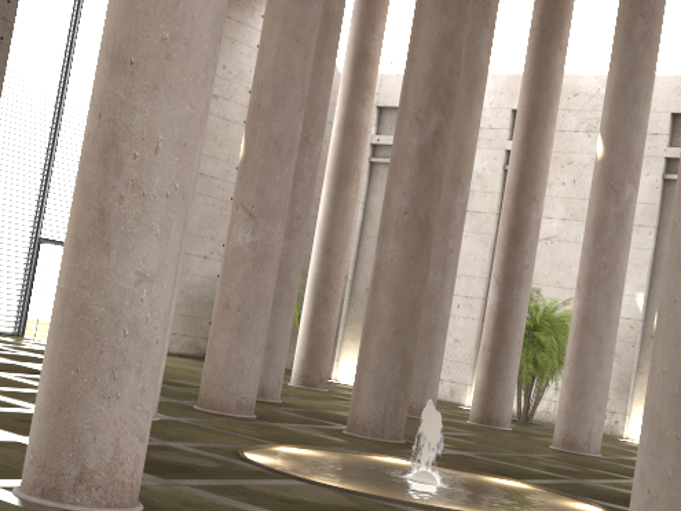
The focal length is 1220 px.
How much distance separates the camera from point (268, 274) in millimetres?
16969

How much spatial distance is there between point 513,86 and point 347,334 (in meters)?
7.81

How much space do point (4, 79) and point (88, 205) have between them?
66.6 ft

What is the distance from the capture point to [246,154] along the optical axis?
17.0m

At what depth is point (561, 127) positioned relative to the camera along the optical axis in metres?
29.0

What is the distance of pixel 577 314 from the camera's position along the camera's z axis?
20.6 meters

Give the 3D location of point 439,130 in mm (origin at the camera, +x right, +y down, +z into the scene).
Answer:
(1378, -1742, 16933)

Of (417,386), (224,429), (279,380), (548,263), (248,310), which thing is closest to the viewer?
(224,429)

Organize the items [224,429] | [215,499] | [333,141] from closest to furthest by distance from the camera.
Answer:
[215,499]
[224,429]
[333,141]

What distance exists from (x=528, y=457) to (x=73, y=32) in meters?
16.2

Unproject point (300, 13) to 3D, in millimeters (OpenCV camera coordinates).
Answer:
(-559, -3397, 17062)

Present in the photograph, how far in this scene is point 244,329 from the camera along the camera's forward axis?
1681 centimetres

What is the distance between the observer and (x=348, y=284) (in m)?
32.3

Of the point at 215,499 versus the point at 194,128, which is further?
the point at 215,499

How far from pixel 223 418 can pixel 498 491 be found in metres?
4.56

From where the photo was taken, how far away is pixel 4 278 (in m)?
27.8

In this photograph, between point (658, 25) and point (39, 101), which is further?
point (39, 101)

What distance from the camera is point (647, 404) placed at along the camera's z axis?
8.44 m

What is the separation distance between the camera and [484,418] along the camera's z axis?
23.3 m

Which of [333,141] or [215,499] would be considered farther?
[333,141]

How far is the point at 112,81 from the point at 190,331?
79.7 ft

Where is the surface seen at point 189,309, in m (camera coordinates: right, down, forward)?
(-3.97, 1.40, 32.04)

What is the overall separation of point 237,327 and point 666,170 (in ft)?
46.3
